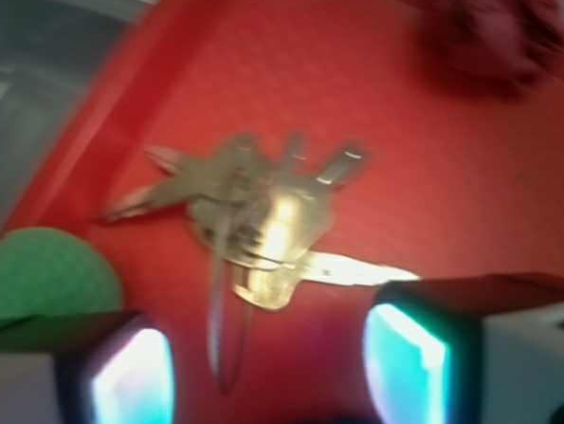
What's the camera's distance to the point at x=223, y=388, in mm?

Roughly 89 mm from the viewpoint.

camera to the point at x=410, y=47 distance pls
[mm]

The point at x=410, y=47 sits about 122 mm away.

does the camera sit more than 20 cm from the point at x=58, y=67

No

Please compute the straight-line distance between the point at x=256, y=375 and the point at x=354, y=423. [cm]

I get 3.2 cm.

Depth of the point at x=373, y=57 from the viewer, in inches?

Close to 4.7 in.

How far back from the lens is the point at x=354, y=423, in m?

It's 0.088 m away.

